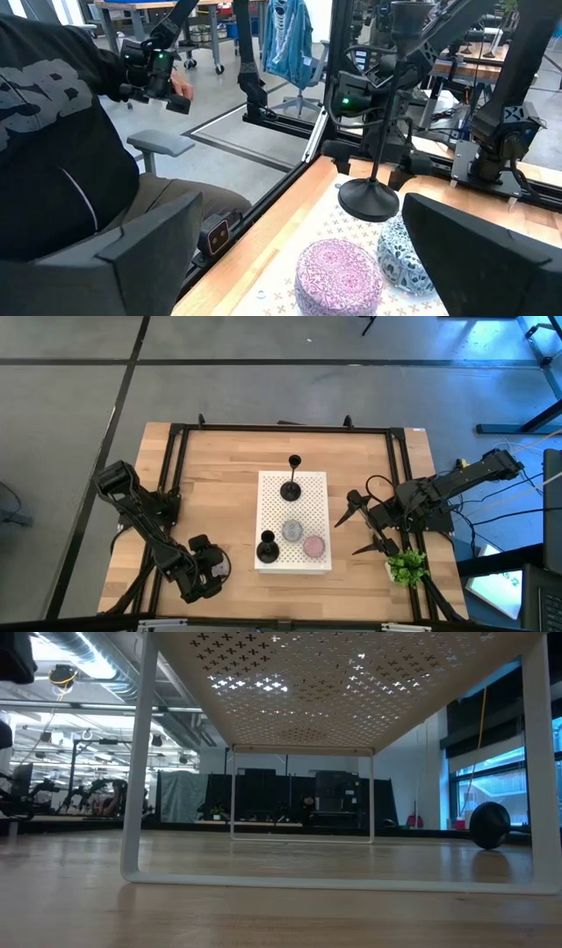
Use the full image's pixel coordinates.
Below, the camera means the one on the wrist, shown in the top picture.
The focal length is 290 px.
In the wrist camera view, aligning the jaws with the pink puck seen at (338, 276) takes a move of 3 cm right and 9 cm down.
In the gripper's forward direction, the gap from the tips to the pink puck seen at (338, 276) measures 6 cm.
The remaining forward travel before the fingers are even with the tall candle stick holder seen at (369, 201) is 17 cm.
